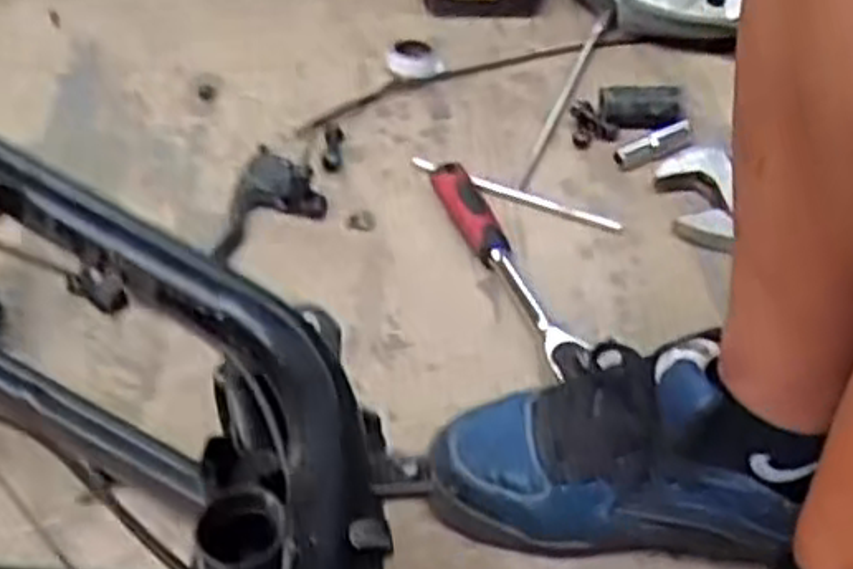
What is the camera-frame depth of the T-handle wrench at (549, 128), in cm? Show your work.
Opposite edges: (607, 15), (607, 233)
Actual span parallel to the image plane ≈ 20.0 cm
Span in pixels = 233 - 15 = 218 px
Focal length ≈ 1040 px
Depth = focal length · actual span / span in pixels = 1040 · 20.0 / 218 = 95.4 cm
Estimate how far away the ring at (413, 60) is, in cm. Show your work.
Opposite edges: (385, 63), (443, 64)
Actual span parallel to the image plane ≈ 5.4 cm
Span in pixels = √((443 - 385)² + (64 - 63)²) = 58 px
Depth = focal length · actual span / span in pixels = 1040 · 5.4 / 58 = 96.8 cm
